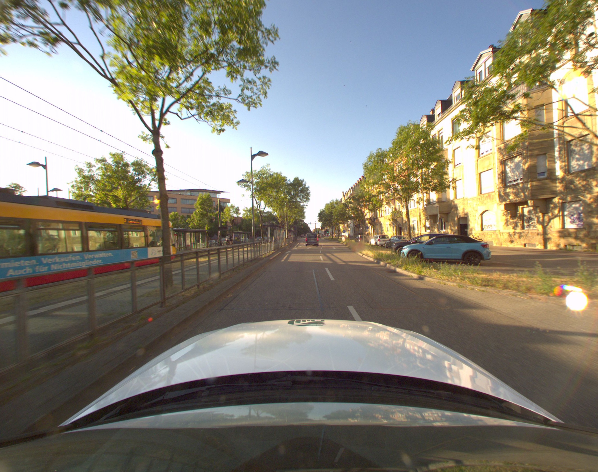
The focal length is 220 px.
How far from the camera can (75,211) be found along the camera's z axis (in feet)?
29.7

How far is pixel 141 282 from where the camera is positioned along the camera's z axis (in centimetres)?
655

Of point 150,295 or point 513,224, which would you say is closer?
point 150,295

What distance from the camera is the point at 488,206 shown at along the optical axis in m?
20.8

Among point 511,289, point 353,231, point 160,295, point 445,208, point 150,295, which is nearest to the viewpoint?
point 160,295

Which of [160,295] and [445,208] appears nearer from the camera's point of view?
[160,295]

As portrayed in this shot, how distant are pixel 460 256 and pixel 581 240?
953cm

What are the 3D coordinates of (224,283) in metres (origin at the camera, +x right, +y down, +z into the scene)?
(-2.29, 1.39, 6.47)

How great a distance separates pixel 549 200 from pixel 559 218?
144cm

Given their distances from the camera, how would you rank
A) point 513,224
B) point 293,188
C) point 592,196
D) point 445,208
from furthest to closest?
point 293,188
point 445,208
point 513,224
point 592,196

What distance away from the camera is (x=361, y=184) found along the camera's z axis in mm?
20627

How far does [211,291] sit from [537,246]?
892 inches

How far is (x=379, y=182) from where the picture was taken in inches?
637

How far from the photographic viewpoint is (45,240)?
787 centimetres

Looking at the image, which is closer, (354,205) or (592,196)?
(592,196)

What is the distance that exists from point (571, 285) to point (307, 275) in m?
7.02

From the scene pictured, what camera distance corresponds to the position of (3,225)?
268 inches

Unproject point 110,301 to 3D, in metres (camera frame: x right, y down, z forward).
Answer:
(-4.10, 1.39, 4.75)

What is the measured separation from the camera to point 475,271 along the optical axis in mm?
8292

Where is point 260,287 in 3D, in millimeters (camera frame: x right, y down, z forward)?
(-1261, 1531, 6543)

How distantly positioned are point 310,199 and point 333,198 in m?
25.7

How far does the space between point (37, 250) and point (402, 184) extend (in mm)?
18039

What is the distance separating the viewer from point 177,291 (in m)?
4.79
